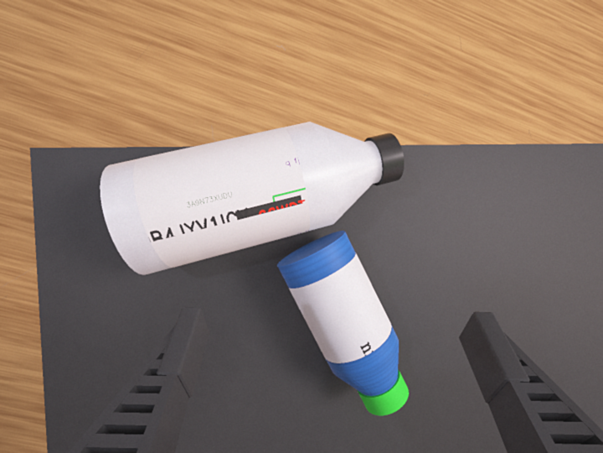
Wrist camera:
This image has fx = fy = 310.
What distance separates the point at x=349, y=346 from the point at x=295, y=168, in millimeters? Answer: approx. 104 millimeters
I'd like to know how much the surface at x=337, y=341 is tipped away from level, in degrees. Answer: approx. 34 degrees
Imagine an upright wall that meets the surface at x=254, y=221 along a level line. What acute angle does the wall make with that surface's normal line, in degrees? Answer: approx. 35 degrees
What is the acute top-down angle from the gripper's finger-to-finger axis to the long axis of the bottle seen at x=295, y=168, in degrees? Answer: approx. 15 degrees
